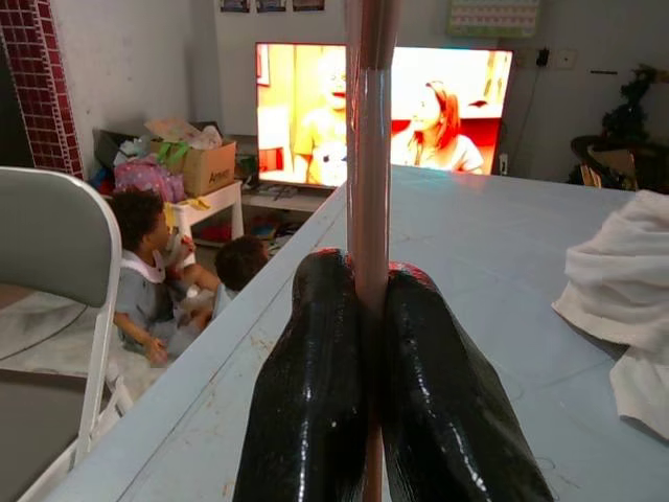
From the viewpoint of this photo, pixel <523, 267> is 412 mm away.
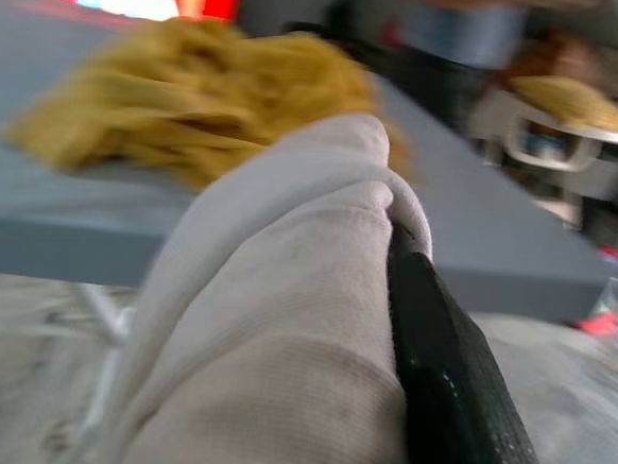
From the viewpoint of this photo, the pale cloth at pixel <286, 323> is 58 mm away.
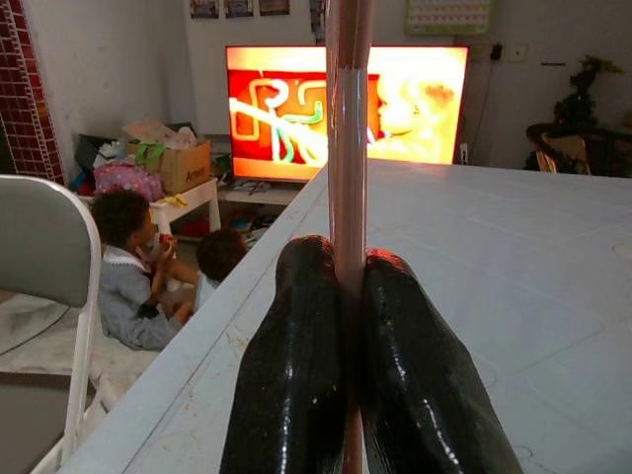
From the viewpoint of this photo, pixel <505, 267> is 375 mm away.
